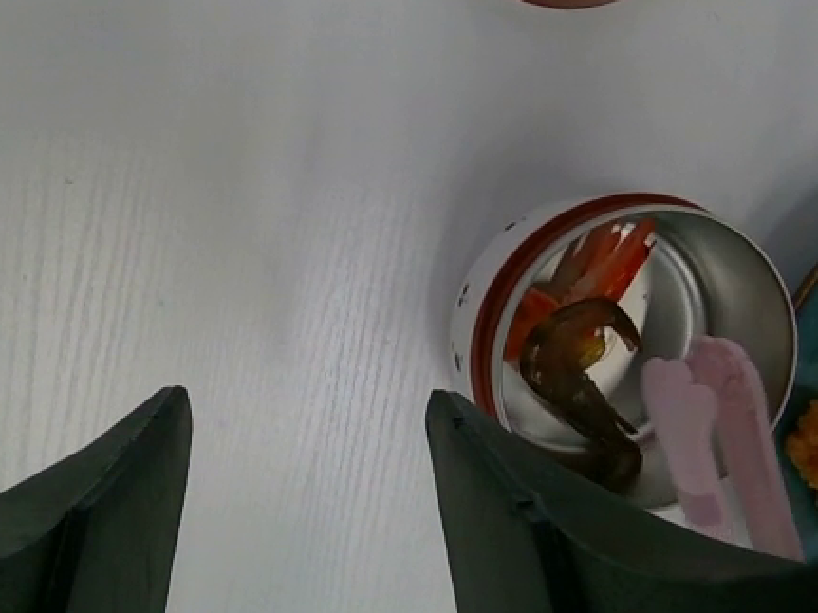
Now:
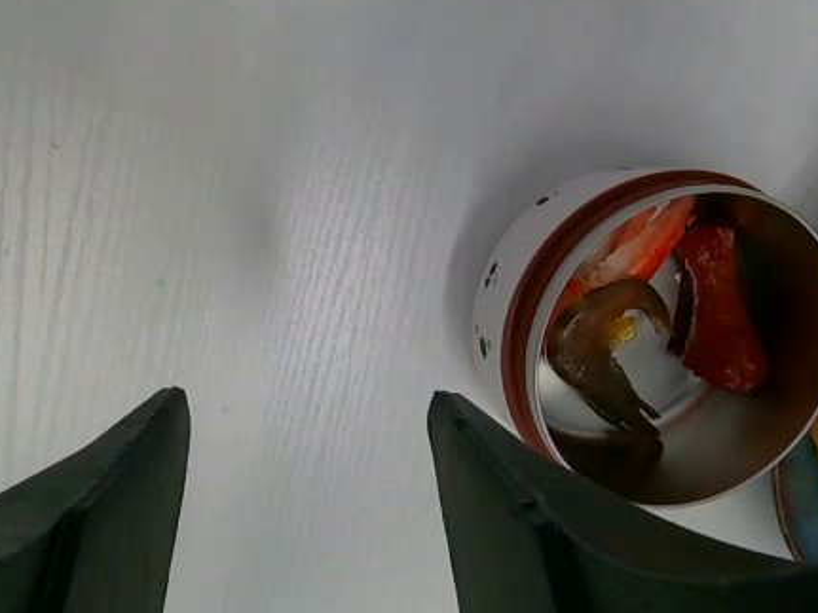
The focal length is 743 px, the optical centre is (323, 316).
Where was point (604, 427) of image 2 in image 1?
[581, 442]
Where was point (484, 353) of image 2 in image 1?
[459, 369]
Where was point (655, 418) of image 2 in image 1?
[632, 433]
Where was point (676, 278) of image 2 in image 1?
[643, 298]
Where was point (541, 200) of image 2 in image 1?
[509, 225]
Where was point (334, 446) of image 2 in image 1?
[324, 460]
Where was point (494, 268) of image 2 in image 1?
[466, 289]
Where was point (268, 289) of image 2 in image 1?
[260, 311]
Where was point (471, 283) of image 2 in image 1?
[448, 304]
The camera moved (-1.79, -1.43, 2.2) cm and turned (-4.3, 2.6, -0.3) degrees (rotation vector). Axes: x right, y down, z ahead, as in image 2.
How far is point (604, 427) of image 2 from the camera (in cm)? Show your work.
Match in image 1: (581, 442)
Lens distortion: small
With the camera's turn undone = (581, 442) rotated by (4.3, -2.6, 0.3) degrees = (541, 385)
Disparity in x = 541 - 604 = -63 px
Pixels from centre = 541 - 323 = 218 px
Depth = (focal length × move right - pixels from centre × move ahead) / disparity = (743 × (-1.79) - 218 × 2.2) / (-63) = (-1329.97 - 479.6) / (-63) = -1809.57 / (-63) = 28.7 cm
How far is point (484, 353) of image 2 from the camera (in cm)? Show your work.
Match in image 1: (459, 369)
Lens distortion: small
With the camera's turn undone = (459, 369) rotated by (4.3, -2.6, 0.3) degrees = (424, 314)
Disparity in x = 424 - 484 = -60 px
Pixels from centre = 424 - 323 = 101 px
Depth = (focal length × move right - pixels from centre × move ahead) / disparity = (743 × (-1.79) - 101 × 2.2) / (-60) = (-1329.97 - 222.2) / (-60) = -1552.17 / (-60) = 25.9 cm
